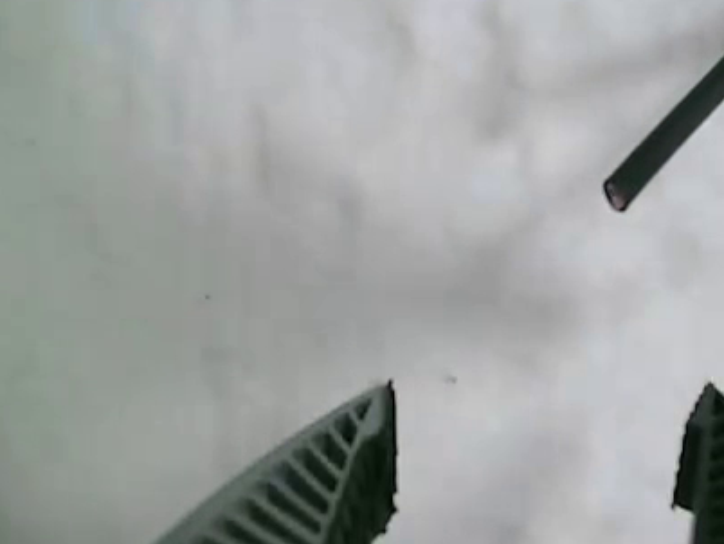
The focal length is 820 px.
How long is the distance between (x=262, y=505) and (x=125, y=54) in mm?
74

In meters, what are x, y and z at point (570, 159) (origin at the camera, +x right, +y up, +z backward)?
(0.032, 0.017, -0.125)

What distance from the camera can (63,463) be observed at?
0.497ft

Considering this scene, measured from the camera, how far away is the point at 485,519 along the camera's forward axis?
0.142 meters

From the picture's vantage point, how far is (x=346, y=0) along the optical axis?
0.124 metres

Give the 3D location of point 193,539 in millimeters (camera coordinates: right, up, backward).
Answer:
(-19, -30, -96)

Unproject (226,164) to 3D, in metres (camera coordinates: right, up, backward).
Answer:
(-0.022, 0.017, -0.133)

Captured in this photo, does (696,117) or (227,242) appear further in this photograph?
(227,242)

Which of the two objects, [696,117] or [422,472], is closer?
[696,117]

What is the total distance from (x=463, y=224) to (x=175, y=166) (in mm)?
47

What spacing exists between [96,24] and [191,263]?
4.0 cm

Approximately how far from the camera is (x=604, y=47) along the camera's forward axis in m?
0.120

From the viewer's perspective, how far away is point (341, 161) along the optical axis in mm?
130

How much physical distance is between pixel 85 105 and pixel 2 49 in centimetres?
1.5

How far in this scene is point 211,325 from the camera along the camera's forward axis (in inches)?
5.54

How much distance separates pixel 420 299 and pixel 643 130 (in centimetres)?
4.4

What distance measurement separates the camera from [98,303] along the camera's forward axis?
0.469 ft

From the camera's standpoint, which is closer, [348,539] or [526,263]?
[348,539]

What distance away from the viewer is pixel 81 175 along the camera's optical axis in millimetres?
138

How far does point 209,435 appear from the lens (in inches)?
5.73
